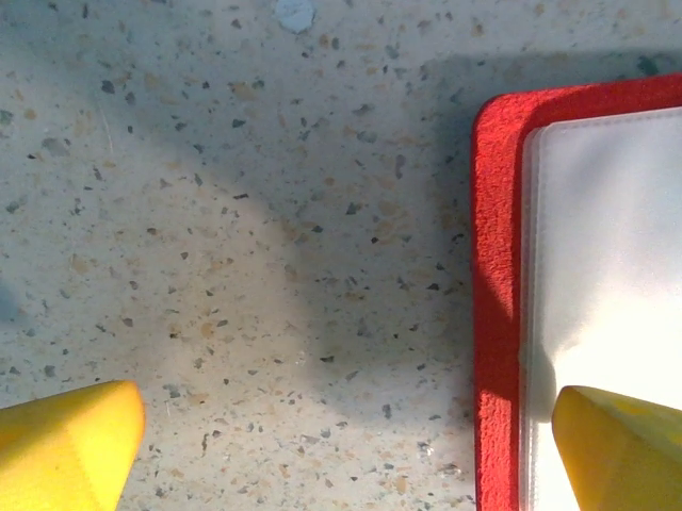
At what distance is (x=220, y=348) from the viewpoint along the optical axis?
0.100 meters

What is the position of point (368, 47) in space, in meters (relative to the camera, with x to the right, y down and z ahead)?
(0.005, -0.041, 0.082)

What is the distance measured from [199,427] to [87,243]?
53 millimetres

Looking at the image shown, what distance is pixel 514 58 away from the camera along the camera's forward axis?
0.083 metres

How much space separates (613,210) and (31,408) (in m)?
0.120

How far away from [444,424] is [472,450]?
0.040 ft

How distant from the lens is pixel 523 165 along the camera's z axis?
0.082 meters

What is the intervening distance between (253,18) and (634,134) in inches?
3.07

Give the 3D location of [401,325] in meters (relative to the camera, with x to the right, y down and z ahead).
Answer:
(0.014, 0.017, 0.100)

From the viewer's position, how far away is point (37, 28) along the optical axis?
0.257ft

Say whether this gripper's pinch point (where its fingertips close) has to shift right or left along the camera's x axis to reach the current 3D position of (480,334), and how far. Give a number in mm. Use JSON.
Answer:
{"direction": "right", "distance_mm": 30}

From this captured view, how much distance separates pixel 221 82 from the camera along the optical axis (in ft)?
0.271

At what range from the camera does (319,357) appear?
0.102 m

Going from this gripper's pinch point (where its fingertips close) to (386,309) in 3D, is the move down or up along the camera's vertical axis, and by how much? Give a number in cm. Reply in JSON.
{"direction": "up", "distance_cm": 2.1}

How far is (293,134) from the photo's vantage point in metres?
0.086

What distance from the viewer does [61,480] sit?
69 mm

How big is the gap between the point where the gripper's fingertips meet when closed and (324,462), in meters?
0.029

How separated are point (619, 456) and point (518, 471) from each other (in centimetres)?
3.9

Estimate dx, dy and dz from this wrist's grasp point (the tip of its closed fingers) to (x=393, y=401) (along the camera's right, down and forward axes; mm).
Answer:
(12, 3, 13)

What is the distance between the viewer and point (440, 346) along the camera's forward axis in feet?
0.335

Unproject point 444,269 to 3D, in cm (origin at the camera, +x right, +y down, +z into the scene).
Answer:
(2.4, 0.3, 9.6)

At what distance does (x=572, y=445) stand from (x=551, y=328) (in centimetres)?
2.4

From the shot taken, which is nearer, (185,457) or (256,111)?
(256,111)

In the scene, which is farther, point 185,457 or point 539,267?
point 185,457

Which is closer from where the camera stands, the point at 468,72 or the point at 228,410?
the point at 468,72
